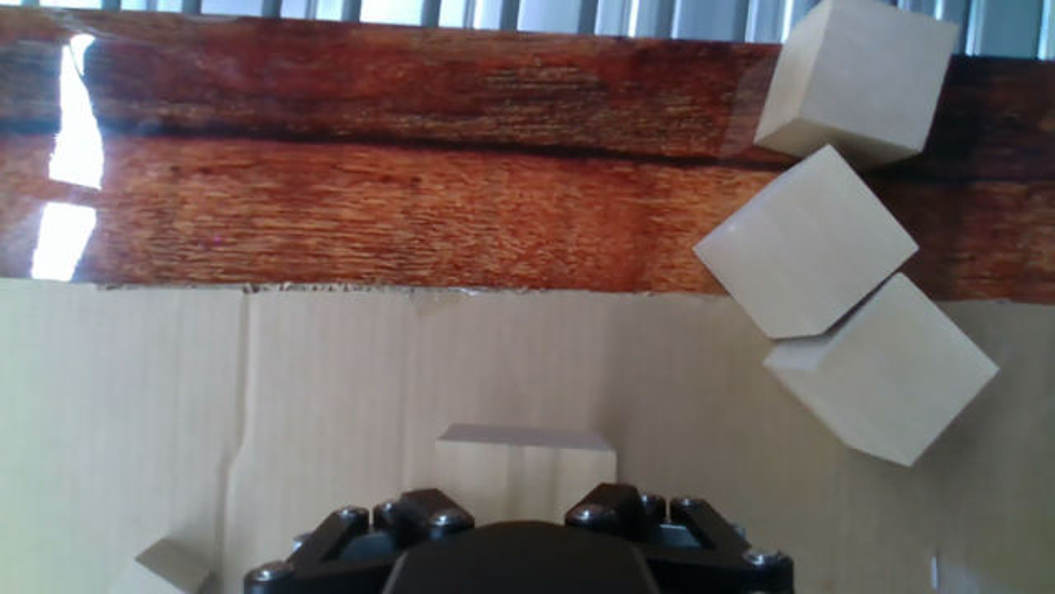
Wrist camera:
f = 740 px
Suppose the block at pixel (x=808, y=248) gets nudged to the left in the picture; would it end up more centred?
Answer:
yes
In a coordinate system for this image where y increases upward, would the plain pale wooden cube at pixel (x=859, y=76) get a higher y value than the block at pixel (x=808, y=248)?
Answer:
yes
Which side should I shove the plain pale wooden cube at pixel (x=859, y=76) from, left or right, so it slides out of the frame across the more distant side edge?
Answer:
right
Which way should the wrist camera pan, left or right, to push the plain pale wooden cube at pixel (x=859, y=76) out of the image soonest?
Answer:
left
